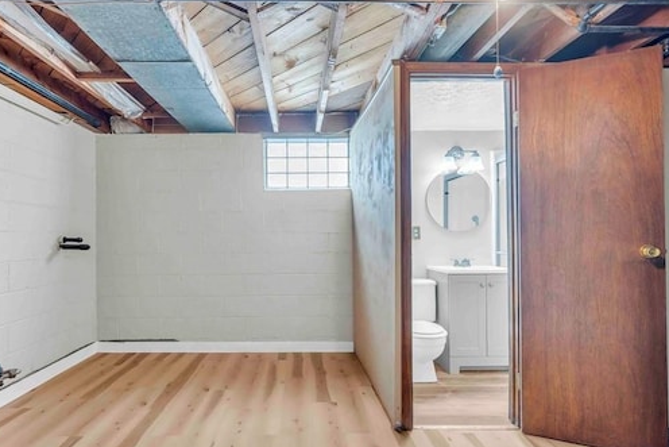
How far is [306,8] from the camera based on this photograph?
6.77ft

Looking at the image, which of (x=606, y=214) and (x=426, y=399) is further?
(x=426, y=399)

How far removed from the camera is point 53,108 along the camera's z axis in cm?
305

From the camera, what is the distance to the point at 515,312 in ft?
7.60

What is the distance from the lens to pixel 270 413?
2373 mm

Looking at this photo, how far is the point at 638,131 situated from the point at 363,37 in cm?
160

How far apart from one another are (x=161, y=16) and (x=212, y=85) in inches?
37.6

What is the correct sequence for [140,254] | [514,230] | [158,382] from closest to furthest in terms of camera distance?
[514,230] < [158,382] < [140,254]

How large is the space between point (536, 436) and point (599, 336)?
0.66 metres

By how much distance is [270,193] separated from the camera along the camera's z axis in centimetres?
369

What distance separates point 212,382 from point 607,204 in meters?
2.82

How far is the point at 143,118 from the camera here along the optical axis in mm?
3684

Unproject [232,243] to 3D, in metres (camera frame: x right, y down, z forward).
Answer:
(-1.01, 0.20, 3.65)

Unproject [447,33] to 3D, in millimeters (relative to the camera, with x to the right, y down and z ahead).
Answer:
(614, -1054, 2174)

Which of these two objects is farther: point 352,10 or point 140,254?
point 140,254

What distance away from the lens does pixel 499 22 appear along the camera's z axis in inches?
83.3

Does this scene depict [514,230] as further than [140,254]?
No

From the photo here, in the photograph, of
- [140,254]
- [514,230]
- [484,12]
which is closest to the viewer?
[484,12]

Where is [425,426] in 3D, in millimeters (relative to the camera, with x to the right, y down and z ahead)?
(535, 1214, 2303)

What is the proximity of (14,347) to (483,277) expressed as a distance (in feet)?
11.9

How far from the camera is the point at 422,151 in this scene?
13.0 feet

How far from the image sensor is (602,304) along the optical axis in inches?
84.2

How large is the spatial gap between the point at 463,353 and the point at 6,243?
3592 mm
